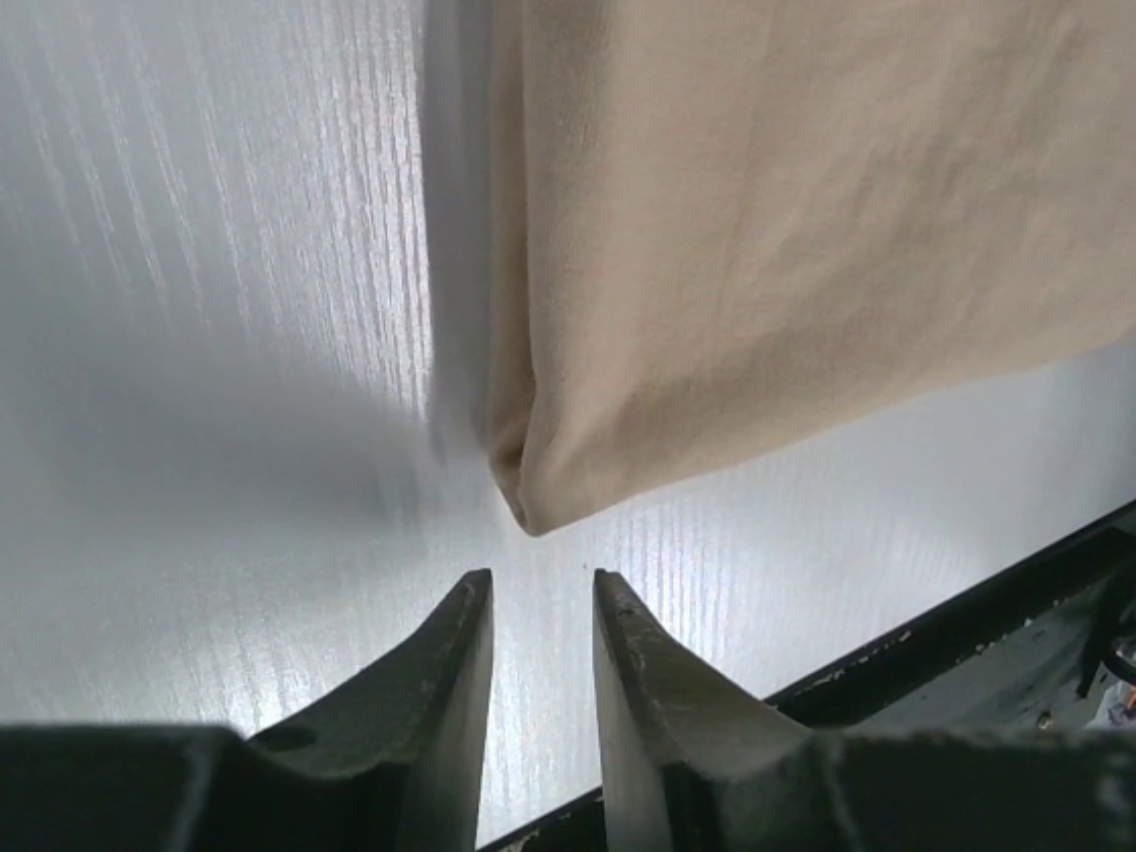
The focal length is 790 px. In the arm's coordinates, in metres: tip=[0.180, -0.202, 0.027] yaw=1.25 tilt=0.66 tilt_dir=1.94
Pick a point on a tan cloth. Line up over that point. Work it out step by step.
Tan cloth: pixel (784, 218)
Spot straight below the gripper: (496, 531)
Gap right in the picture ≈ 0.067 m
Gap up in the picture ≈ 0.057 m
Picture right, in the arm's axes = (cos(yaw), sin(yaw)) = (cos(1.25), sin(1.25)) = (0.315, 0.949)
Picture up, in the arm's axes = (-sin(yaw), cos(yaw)) = (-0.949, 0.315)
Move = gap right × picture right + gap up × picture up = 0.067 × (0.315, 0.949) + 0.057 × (-0.949, 0.315) = (-0.033, 0.082) m
New position = tip + move = (0.180, -0.202) + (-0.033, 0.082) = (0.147, -0.120) m
Distance to move = √((-0.033)² + 0.082²) = 0.088 m
Lined up before moving (within 0.02 m)? 0.088 ≥ 0.02, so no
